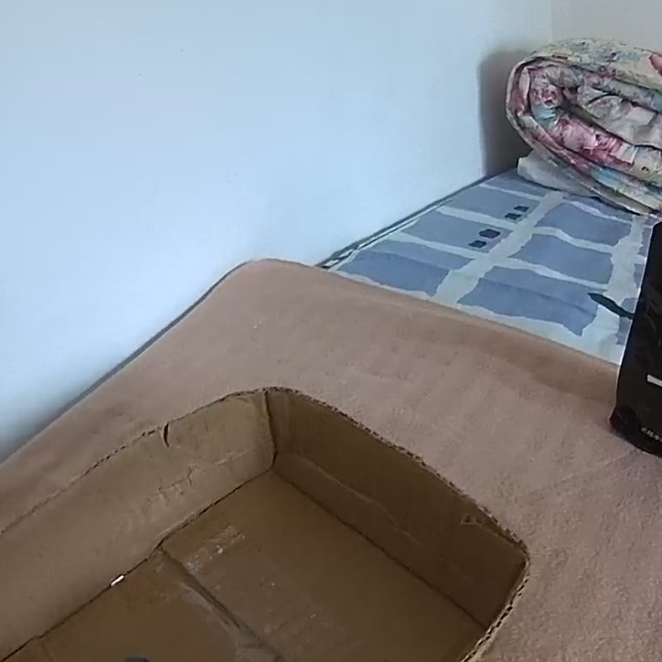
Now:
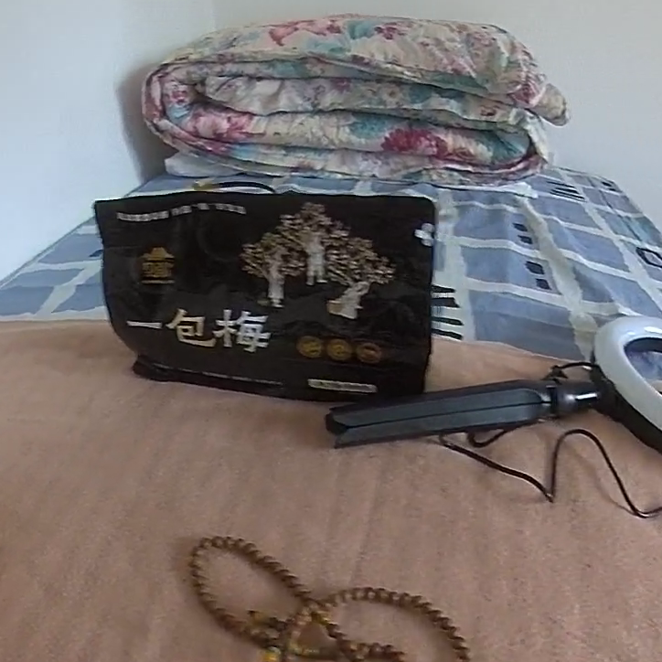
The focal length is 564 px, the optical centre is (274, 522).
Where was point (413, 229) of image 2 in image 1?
out of view
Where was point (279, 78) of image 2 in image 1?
[654, 110]
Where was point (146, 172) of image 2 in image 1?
[491, 164]
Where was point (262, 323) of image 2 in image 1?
out of view
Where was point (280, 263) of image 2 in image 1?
out of view
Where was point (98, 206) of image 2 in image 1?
[660, 227]
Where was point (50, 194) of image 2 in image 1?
[415, 160]
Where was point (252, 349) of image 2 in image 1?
out of view
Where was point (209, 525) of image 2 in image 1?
out of view
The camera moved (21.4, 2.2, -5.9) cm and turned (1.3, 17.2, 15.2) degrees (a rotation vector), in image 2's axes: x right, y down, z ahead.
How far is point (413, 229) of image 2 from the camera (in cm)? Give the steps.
Same point in image 1: out of view, so can't triangulate
Estimated depth ≈ 29.5 cm
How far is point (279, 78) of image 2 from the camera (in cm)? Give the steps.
Same point in image 1: (654, 110)
Lens distortion: too large to triangulate
Estimated depth ≈ 74.9 cm
